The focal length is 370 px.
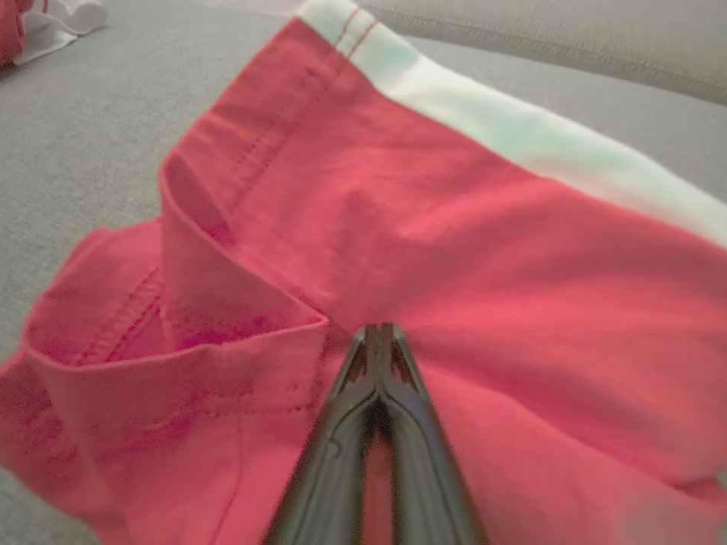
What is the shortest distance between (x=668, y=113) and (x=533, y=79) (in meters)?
0.09

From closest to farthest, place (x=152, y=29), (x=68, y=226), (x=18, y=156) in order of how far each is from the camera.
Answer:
(x=68, y=226), (x=18, y=156), (x=152, y=29)

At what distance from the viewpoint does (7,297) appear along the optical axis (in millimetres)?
130

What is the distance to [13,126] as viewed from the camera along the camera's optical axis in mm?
200

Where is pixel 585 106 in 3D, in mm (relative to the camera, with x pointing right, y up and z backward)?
(142, 106, -233)

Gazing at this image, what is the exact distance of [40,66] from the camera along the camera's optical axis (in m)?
0.25

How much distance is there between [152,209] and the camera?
15.5cm

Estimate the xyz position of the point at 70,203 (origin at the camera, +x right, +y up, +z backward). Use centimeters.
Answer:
(-12.4, 2.9, -15.9)

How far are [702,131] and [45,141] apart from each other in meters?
0.37

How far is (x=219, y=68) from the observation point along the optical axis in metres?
0.24

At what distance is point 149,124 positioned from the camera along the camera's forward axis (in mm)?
199

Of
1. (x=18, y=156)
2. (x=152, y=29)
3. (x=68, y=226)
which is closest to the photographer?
(x=68, y=226)

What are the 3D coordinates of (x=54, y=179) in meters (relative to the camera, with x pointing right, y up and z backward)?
(-0.140, 0.042, -0.169)

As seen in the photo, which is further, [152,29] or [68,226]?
[152,29]

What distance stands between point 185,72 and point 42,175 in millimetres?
114

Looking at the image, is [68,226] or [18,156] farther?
[18,156]

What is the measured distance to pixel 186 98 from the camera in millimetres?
217

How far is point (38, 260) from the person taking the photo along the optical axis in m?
0.14

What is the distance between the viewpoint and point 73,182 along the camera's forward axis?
0.17 m

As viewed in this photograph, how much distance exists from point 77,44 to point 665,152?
40.4 centimetres

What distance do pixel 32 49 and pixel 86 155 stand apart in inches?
6.26

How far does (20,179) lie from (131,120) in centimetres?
6.0
